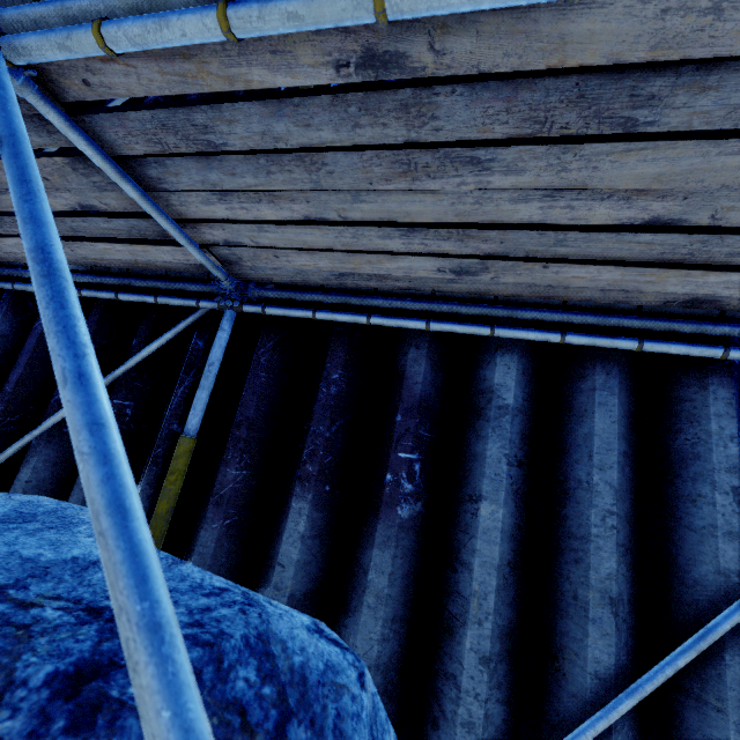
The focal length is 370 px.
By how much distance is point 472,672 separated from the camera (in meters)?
1.66

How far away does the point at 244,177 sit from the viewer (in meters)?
1.50

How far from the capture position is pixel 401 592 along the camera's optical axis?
1.87 m

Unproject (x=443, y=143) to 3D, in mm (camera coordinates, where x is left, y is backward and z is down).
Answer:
(-238, -1200, -733)

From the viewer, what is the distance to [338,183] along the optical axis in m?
1.43

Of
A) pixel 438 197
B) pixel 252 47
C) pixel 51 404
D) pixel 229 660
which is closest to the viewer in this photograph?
pixel 229 660

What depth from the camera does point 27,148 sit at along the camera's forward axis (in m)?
0.73

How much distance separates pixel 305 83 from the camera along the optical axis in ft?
3.51

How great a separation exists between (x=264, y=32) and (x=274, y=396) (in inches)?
72.9

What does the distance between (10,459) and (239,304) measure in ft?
6.93

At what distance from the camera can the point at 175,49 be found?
3.45 feet

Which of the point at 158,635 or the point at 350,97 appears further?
the point at 350,97

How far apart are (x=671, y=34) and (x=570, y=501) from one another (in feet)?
5.82

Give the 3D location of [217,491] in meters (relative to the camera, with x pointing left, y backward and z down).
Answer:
(0.90, -2.18, 0.72)

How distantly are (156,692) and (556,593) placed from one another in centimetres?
195

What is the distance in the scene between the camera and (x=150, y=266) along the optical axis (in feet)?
8.23

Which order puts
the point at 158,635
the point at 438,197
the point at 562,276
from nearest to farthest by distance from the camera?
the point at 158,635
the point at 438,197
the point at 562,276

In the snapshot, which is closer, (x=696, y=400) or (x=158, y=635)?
(x=158, y=635)

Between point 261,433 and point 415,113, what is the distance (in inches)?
73.0

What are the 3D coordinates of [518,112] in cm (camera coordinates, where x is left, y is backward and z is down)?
(-42, -104, -72)

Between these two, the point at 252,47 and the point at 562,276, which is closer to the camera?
the point at 252,47

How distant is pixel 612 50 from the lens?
851mm

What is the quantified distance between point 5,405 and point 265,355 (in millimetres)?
2076
